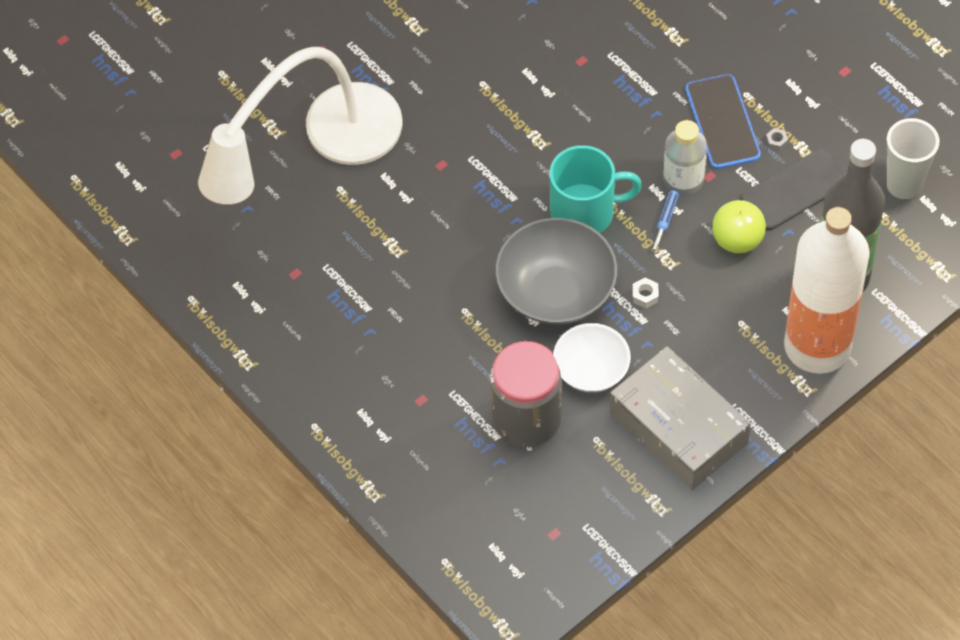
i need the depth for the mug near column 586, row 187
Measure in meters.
3.80

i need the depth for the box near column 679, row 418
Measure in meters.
3.56

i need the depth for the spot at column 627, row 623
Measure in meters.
4.30

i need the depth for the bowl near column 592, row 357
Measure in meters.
3.67

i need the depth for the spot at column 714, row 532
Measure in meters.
4.37

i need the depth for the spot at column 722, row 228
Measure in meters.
3.71

